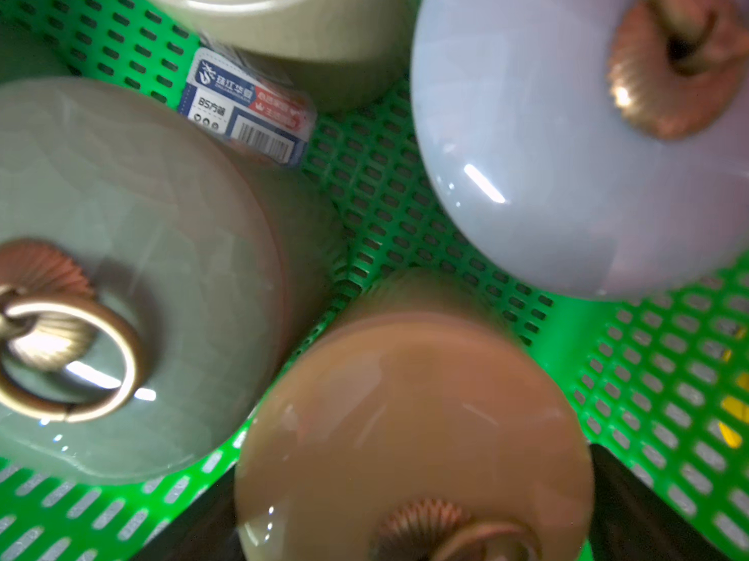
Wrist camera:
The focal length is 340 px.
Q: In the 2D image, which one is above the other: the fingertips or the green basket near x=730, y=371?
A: The green basket near x=730, y=371
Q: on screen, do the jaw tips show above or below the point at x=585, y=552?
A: Above
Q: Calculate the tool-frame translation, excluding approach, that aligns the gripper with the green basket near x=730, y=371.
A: Right by 88 mm, up by 21 mm
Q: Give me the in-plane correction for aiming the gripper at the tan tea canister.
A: Left by 2 mm, up by 35 mm
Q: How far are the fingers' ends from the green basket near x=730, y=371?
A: 91 mm
